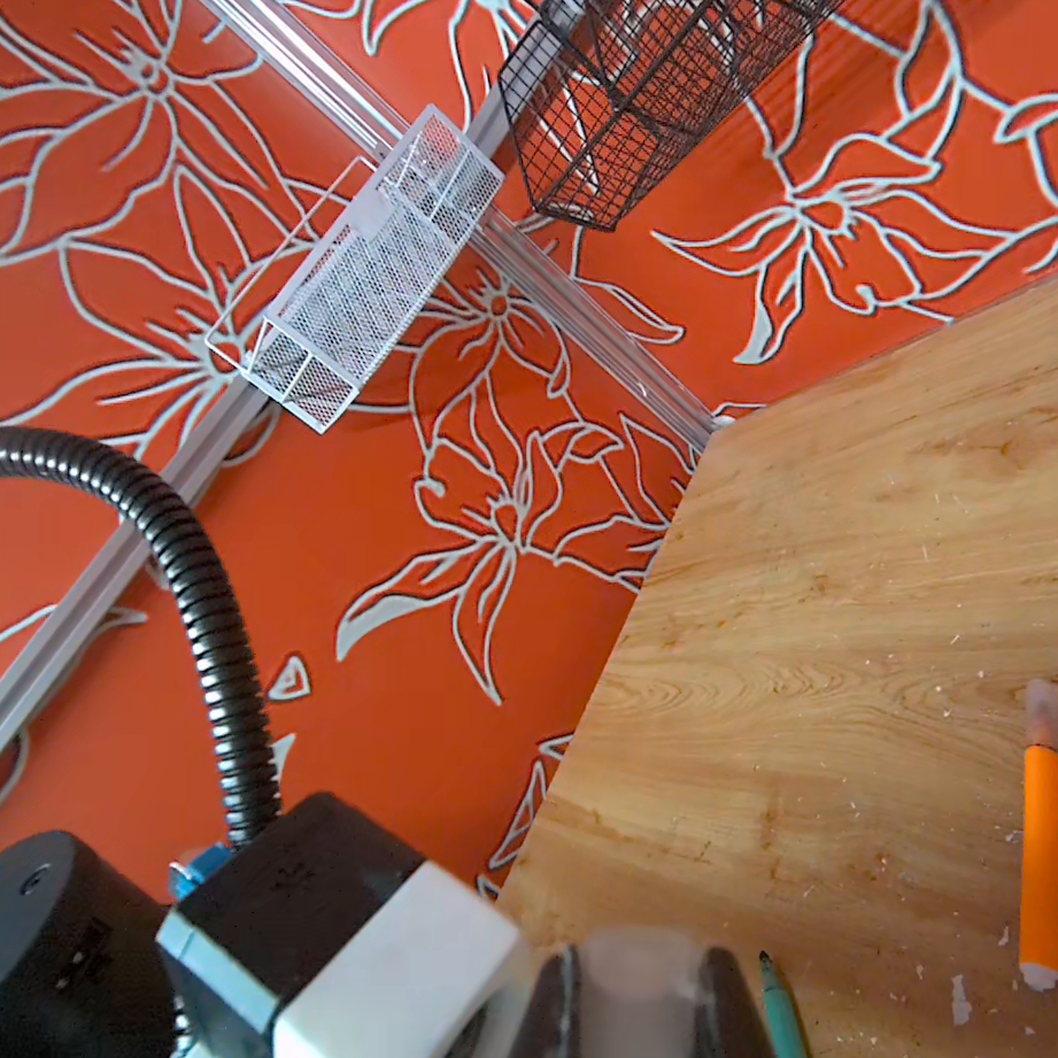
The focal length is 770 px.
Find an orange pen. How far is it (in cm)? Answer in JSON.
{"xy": [1044, 699], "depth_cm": 38.5}
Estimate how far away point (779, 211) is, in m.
0.689
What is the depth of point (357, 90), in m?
0.774
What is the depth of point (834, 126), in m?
0.606
